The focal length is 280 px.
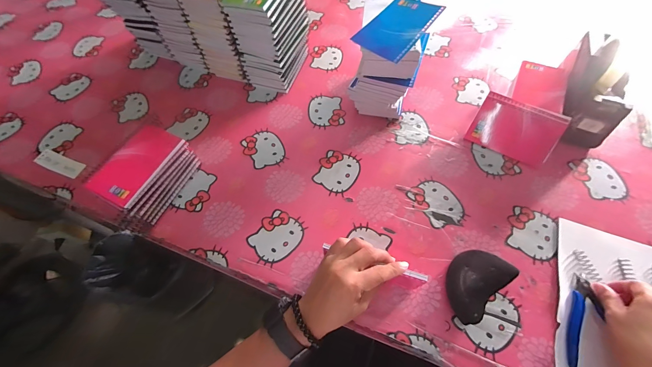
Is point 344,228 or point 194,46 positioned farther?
point 194,46

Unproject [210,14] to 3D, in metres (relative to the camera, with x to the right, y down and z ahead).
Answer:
(-0.204, -0.298, 0.493)

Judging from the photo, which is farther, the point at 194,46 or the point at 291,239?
the point at 194,46

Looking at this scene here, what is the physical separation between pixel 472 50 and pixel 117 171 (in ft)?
2.42

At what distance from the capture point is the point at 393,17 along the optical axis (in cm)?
41.5

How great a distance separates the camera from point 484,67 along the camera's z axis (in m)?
0.60

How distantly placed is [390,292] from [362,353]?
204mm

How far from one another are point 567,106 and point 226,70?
645 mm

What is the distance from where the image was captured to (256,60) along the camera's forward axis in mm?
550

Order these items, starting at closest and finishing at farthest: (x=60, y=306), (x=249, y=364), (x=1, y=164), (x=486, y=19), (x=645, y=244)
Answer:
(x=249, y=364) → (x=645, y=244) → (x=1, y=164) → (x=486, y=19) → (x=60, y=306)

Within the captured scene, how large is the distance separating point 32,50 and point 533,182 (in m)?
1.15

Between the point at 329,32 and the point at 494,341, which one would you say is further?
the point at 329,32

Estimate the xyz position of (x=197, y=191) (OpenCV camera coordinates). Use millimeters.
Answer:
(-225, 13, 489)

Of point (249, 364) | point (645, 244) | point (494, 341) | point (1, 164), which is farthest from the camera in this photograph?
point (1, 164)

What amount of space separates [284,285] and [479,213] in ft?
1.07

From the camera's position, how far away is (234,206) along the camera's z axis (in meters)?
0.47

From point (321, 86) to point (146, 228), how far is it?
0.42 m

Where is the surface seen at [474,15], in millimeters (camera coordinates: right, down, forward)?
(367, -415, 690)

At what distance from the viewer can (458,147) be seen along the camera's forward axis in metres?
0.50

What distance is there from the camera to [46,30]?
0.73m

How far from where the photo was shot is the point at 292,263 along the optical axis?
0.43m

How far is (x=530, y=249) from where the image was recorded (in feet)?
1.37

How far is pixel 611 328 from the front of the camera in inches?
12.78
